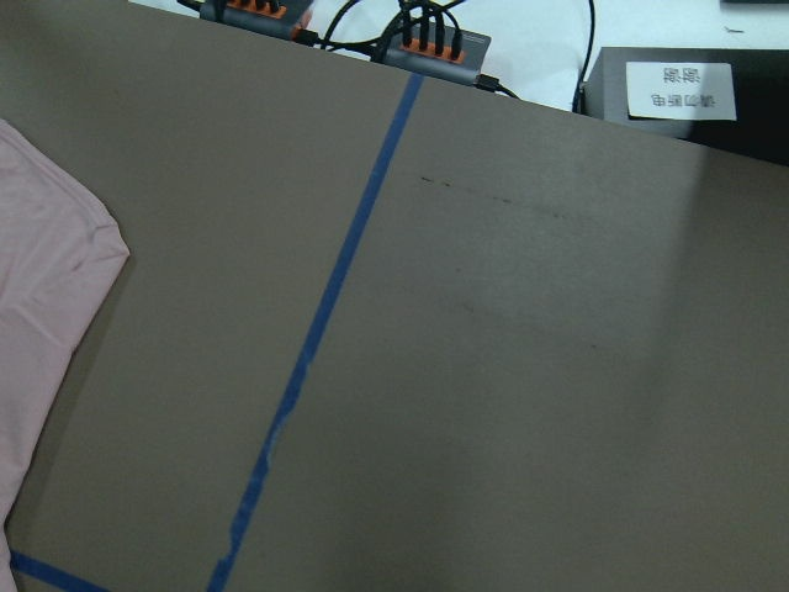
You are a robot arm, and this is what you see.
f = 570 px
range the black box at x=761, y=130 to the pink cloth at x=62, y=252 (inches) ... 20.4
